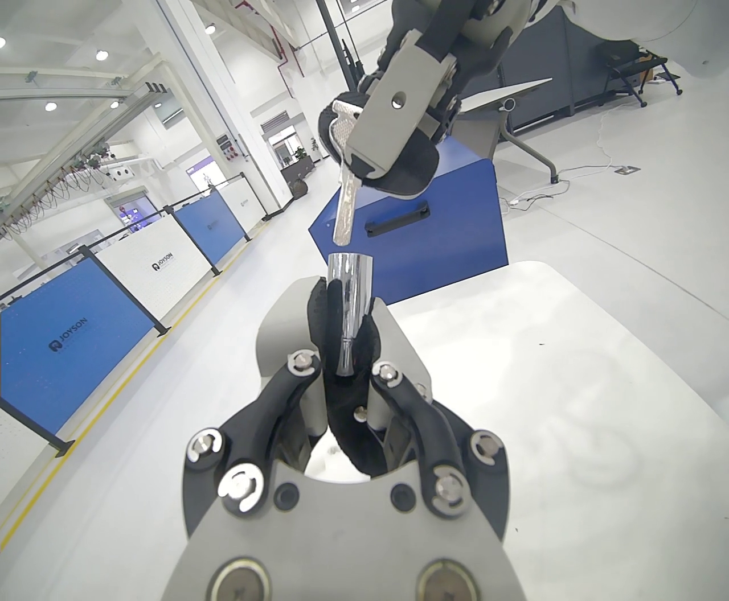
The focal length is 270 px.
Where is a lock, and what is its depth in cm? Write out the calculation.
Position in the image: (351, 296)
Endpoints: (346, 376), (350, 253)
Span in the image = √((350 − 346)² + (376 − 253)²) = 123 px
Actual span ≈ 5.2 cm
Distance = focal length × actual span ÷ span in the image = 270 × 5.2 ÷ 123 = 11.4 cm
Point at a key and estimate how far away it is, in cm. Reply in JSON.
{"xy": [344, 212], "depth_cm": 12.0}
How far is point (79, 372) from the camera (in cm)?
238.2
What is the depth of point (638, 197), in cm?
149.8
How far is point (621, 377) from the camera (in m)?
0.308
